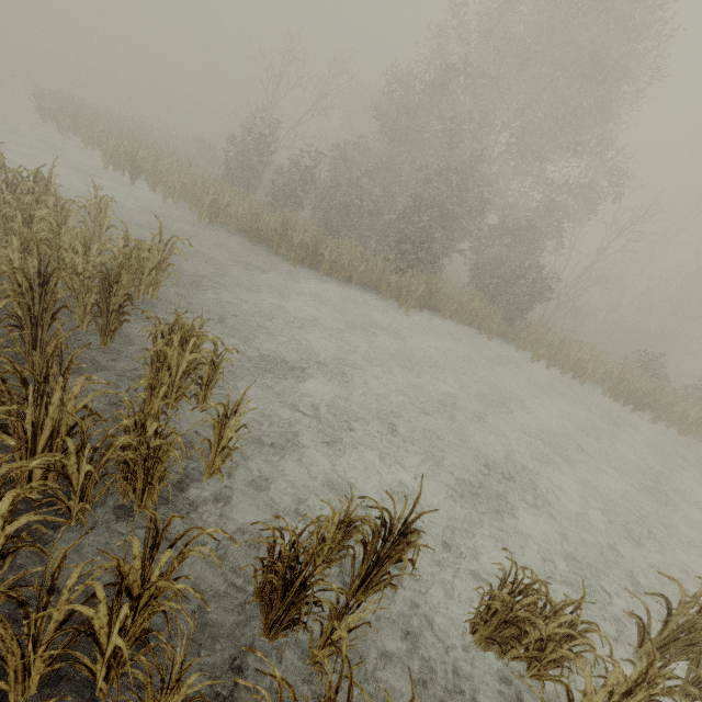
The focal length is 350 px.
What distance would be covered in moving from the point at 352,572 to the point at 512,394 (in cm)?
1097

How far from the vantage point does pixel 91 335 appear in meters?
6.45

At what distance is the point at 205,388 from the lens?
5.76 metres

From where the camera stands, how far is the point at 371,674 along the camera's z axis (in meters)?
3.64

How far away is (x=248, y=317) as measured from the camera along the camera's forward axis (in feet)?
31.9

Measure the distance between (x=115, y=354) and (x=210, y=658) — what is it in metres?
5.02

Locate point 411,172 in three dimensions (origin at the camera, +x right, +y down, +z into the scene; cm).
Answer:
(417, -1220, 2403)

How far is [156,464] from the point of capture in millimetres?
3869

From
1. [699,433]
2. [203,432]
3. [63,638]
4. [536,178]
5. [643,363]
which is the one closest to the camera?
[63,638]

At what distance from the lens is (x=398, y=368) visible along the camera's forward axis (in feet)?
36.0

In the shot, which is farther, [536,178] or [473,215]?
[536,178]

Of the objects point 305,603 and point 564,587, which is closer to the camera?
point 305,603

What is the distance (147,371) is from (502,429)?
921 cm

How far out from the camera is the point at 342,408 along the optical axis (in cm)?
773

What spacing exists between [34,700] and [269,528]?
6.44 feet

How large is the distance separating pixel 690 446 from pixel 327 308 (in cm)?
1785

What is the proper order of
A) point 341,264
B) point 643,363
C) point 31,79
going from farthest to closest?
point 31,79 → point 643,363 → point 341,264

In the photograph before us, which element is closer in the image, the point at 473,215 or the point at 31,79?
the point at 473,215

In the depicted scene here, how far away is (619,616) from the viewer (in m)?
5.69

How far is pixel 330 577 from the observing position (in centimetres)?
435

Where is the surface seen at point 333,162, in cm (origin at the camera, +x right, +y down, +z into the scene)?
(-125, -1385, 2584)

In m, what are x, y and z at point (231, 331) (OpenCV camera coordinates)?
(-2.94, -0.47, 8.67)
